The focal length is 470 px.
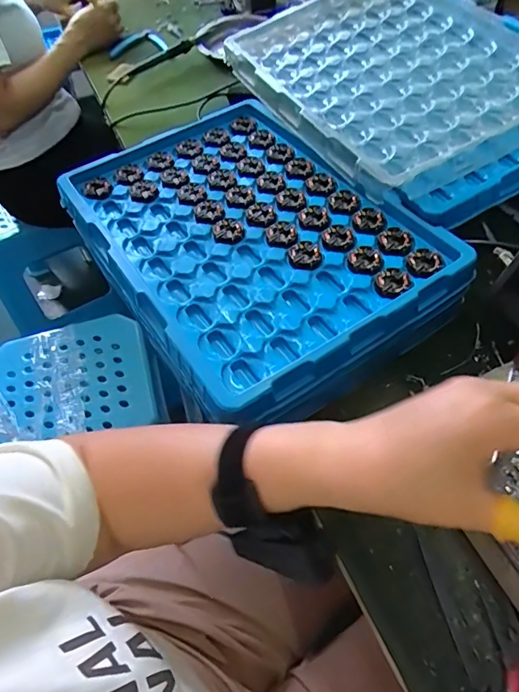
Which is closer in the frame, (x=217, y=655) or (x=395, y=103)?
(x=217, y=655)

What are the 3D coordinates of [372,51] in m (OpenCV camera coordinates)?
(0.141, -0.367, 0.579)

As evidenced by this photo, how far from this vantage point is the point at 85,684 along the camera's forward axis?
0.228 metres

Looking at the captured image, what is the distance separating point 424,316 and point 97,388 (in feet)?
1.901

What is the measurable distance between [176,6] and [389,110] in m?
0.740

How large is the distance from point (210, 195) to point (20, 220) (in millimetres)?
757

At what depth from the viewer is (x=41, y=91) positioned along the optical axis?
0.840 metres

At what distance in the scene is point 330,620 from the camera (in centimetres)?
54.2

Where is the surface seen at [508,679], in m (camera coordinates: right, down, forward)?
(0.155, 0.207, 0.290)

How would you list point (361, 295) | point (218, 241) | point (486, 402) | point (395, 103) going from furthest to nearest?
1. point (395, 103)
2. point (218, 241)
3. point (361, 295)
4. point (486, 402)

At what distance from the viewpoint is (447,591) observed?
0.329 metres

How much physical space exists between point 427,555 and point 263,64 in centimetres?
58.8

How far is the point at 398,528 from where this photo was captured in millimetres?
354

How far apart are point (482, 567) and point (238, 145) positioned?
489mm

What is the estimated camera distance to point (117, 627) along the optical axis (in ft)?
0.907

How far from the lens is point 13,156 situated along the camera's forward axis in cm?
89.4

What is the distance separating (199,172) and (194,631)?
47.4 cm

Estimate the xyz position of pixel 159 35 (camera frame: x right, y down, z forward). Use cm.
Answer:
(-18.9, -59.0, 88.1)

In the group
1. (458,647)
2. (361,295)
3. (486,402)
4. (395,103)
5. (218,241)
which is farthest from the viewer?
(395,103)

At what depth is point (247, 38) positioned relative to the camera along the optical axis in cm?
62.2

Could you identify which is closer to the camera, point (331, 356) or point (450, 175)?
point (331, 356)

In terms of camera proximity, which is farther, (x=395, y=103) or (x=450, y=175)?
(x=395, y=103)

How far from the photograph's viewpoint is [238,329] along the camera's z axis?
1.323 ft
